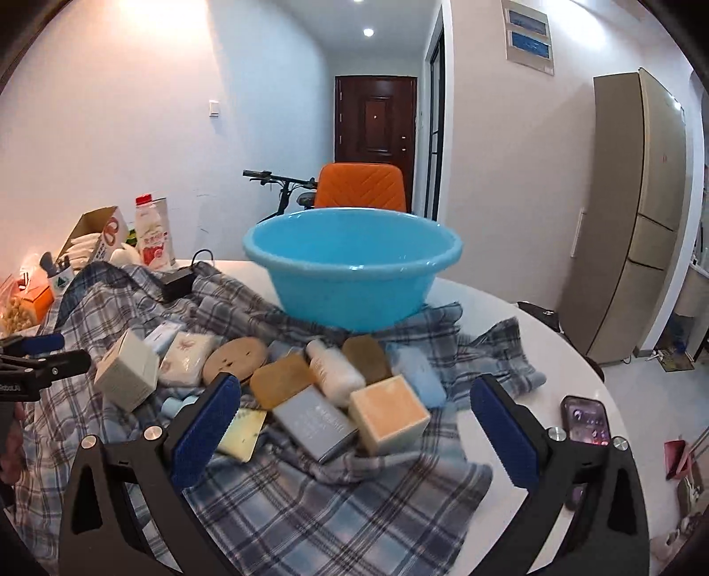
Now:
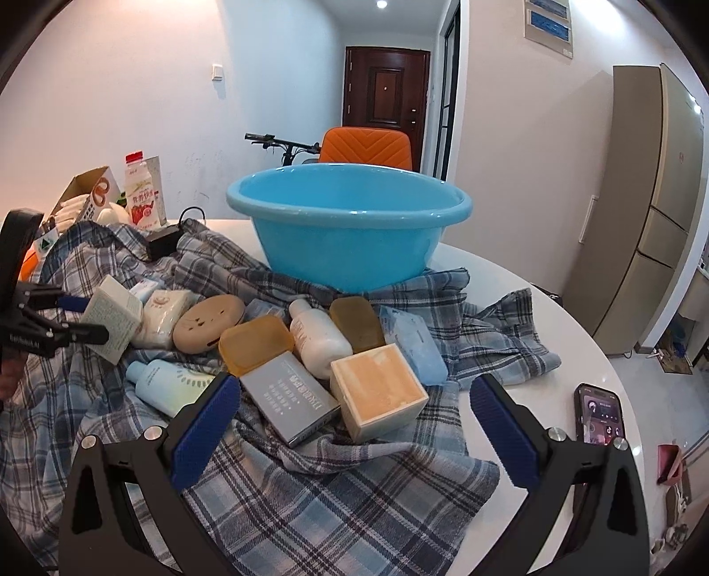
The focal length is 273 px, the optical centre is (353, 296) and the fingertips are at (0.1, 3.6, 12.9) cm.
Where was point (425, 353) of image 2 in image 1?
[426, 381]
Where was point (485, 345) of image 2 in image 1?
[478, 370]
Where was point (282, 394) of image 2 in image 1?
[310, 421]
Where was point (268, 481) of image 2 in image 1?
[304, 493]
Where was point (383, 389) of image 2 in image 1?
[394, 412]
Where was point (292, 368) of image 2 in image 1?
[316, 399]
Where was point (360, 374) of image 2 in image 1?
[374, 401]
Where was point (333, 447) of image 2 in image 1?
[356, 460]
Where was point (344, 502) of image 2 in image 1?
[367, 505]
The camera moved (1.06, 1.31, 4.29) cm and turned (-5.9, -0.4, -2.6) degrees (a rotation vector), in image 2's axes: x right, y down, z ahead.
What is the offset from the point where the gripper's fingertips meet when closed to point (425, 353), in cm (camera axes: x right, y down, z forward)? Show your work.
Same point in image 1: (426, 381)
Lens distortion: small
With the camera's turn undone = (426, 381) rotated by (5.9, 0.4, 2.6) degrees = (423, 354)
Disparity in x = 423 − 425 = -2 px, too small to triangulate
Depth by eye ≈ 20.8 cm
Right of the camera ≈ 5.7 cm
Down from the camera ≈ 4.6 cm
From the fingertips = (right, down, depth) − fingertips = (5.7, 4.6, 20.8) − (0.1, 3.6, 12.9) = (5.6, 1.0, 7.9) cm
Between the fingers? no
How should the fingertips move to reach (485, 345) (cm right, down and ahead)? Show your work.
Same point in image 1: (478, 370)
Lens distortion: too large to triangulate
Depth by eye ≈ 25.5 cm
Right of the camera ≈ 13.6 cm
Down from the camera ≈ 5.1 cm
From the fingertips = (right, down, depth) − fingertips = (13.6, 5.1, 25.5) − (0.1, 3.6, 12.9) = (13.5, 1.5, 12.6) cm
Between the fingers? no
